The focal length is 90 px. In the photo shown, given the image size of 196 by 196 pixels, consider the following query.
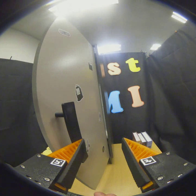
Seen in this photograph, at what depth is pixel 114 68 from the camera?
1129mm

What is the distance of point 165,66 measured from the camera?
0.76m

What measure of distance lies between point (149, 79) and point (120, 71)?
17.34 inches

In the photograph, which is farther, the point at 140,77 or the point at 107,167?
the point at 140,77

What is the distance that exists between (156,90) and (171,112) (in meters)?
0.39

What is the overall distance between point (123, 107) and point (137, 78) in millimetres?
492

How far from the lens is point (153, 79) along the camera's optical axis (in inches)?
40.78

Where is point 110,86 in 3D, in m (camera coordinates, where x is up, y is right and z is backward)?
(0.163, 0.153, -1.101)

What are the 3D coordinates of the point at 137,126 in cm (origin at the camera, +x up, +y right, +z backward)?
(-41.8, 51.3, -102.1)

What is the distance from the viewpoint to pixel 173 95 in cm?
69.1

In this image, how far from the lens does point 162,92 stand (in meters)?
0.89

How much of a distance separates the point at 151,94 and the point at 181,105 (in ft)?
1.64

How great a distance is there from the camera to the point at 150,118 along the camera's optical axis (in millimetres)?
1007

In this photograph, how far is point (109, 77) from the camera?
3.668 ft

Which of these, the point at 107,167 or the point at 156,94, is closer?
the point at 107,167

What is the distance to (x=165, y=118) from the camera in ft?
2.63

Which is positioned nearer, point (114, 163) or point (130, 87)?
point (114, 163)
